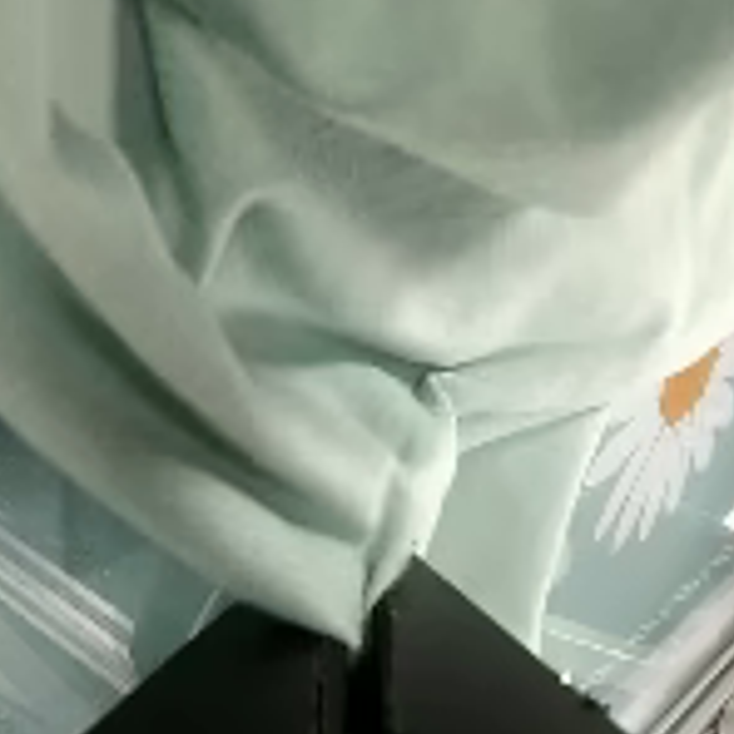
How far away does pixel 662,528 sit from the point where this was shot? Answer in a sentence. Answer: From the look of it, pixel 662,528 is 402 mm from the camera.
How far back from the lens is pixel 696,468? Answer in a sentence. Answer: The estimated depth of pixel 696,468 from the camera is 409 mm.
What's the camera's distance to pixel 676,379? Answer in a sentence. Answer: Looking through the camera, pixel 676,379 is about 357 mm away.
Give me the range from the camera to pixel 657,448. Answer in a sentence. Answer: Measured from the camera, pixel 657,448 is 370 mm away.
How far does the camera sit from pixel 667,676? Answer in a sentence. Answer: In this image, the depth of pixel 667,676 is roughly 472 mm.
What's the camera depth reading for pixel 106,597? Answer in a sentence. Answer: Relative to the camera, pixel 106,597 sits at a depth of 187 mm.
Estimate the distance that separates pixel 696,468 and pixel 667,676. Answer in a sentence. Answer: From pixel 696,468 to pixel 667,676 it is 109 mm.
what is distance between pixel 662,528 and pixel 106,597
Answer in a sentence. Answer: The vector from pixel 662,528 to pixel 106,597 has a length of 258 mm.
